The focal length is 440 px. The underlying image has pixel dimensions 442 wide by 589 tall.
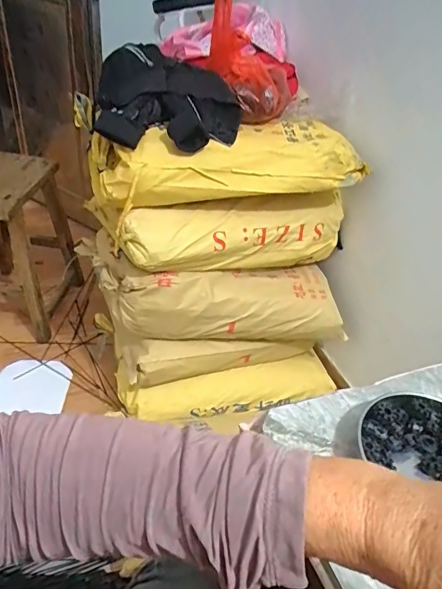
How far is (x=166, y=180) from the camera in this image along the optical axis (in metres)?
0.968

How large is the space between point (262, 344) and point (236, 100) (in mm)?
641

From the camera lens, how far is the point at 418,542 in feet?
0.583

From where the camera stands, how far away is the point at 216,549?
8.32 inches

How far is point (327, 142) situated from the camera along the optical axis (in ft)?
3.612

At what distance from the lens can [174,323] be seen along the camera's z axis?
1130mm

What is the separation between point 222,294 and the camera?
3.711 ft

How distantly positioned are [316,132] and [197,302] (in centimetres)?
52.8

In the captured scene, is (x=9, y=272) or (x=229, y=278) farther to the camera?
(x=9, y=272)

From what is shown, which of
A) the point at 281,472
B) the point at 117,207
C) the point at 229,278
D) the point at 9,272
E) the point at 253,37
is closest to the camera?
the point at 281,472

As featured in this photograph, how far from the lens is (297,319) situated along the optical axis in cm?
121.2

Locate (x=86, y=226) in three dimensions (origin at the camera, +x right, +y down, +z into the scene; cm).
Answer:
(-78.5, -39.8, 260.0)

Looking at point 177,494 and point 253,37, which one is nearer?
point 177,494

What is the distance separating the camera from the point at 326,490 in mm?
204

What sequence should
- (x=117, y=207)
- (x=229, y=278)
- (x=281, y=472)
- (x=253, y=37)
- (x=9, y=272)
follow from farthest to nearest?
(x=9, y=272) → (x=253, y=37) → (x=229, y=278) → (x=117, y=207) → (x=281, y=472)

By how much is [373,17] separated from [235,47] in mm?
451

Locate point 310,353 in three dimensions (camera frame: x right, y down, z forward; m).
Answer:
(0.299, 0.197, 1.479)

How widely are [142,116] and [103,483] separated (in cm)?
88.2

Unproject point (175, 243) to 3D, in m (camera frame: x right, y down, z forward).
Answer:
(-0.104, -0.119, 1.025)

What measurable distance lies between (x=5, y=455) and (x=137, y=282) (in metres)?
0.860

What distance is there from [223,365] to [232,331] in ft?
0.486

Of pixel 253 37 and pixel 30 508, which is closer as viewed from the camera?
pixel 30 508

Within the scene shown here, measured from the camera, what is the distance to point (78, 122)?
1.232 metres
